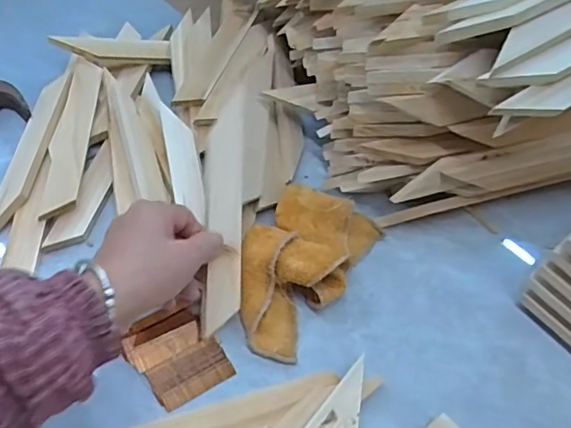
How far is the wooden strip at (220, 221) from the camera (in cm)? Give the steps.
Edges: (229, 99), (220, 327)
True span ≈ 17.7 cm
Span in pixels = √((229 − 220)² + (327 − 99)²) = 228 px
Focal length ≈ 540 px
Depth = focal length × true span / span in pixels = 540 × 17.7 / 228 = 41.9 cm
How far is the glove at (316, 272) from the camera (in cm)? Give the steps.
Edges: (350, 200), (248, 346)
True span ≈ 14.5 cm
Span in pixels = √((350 − 248)² + (346 − 200)²) = 178 px
Depth = focal length × true span / span in pixels = 540 × 14.5 / 178 = 44.0 cm
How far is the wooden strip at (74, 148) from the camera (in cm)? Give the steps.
Edges: (85, 60), (54, 215)
True span ≈ 14.6 cm
Span in pixels = √((85 − 54)² + (215 − 60)²) = 158 px
Depth = focal length × true span / span in pixels = 540 × 14.6 / 158 = 49.9 cm
